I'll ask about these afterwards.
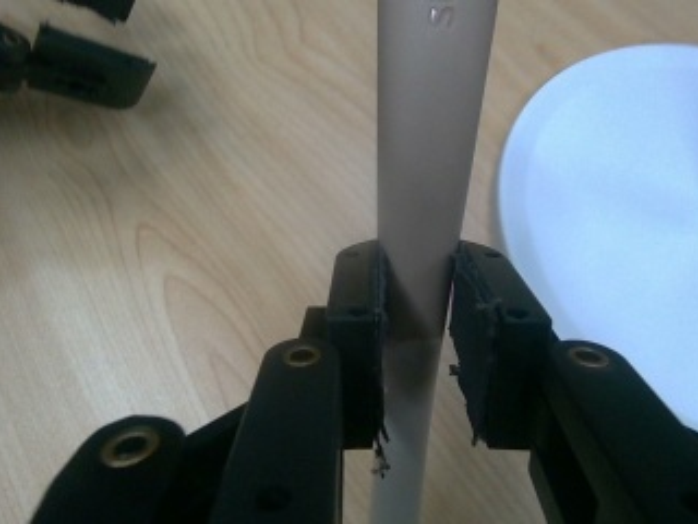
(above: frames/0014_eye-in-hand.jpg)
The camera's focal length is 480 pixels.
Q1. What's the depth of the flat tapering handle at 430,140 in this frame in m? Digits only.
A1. 0.080

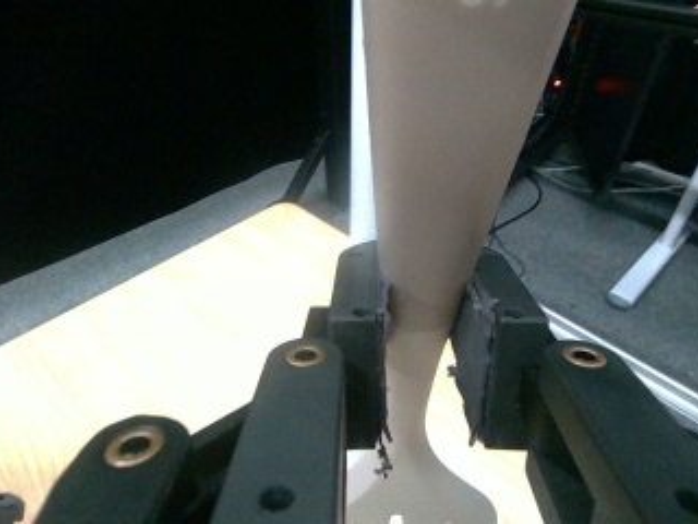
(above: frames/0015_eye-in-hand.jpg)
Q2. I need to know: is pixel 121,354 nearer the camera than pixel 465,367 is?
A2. No.

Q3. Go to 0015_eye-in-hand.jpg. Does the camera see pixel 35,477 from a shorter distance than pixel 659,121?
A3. Yes.

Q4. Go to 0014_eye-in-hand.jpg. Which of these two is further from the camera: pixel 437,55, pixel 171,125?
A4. pixel 171,125

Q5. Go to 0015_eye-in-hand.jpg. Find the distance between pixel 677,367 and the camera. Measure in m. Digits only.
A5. 1.167

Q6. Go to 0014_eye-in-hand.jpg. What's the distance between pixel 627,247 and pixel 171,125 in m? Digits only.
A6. 0.215

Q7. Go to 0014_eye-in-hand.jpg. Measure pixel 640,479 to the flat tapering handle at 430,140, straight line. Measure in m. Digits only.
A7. 0.056

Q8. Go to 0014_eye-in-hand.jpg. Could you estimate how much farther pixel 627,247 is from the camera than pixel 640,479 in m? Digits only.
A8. 0.148

